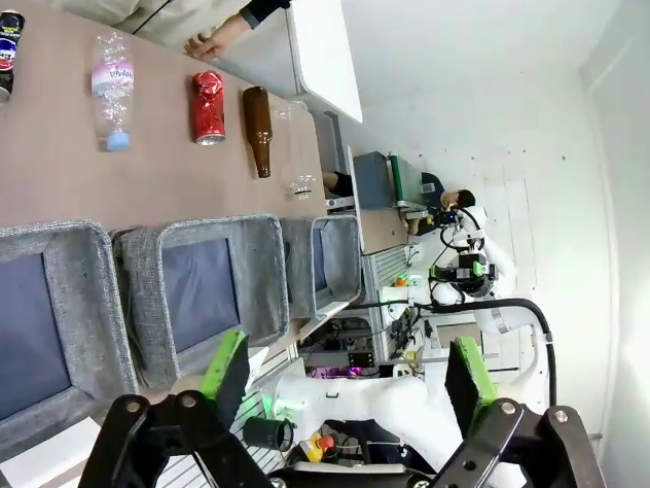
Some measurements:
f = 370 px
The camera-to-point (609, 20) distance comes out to 1.79 m.
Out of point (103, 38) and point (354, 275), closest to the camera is point (103, 38).
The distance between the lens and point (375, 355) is 2.09 m.
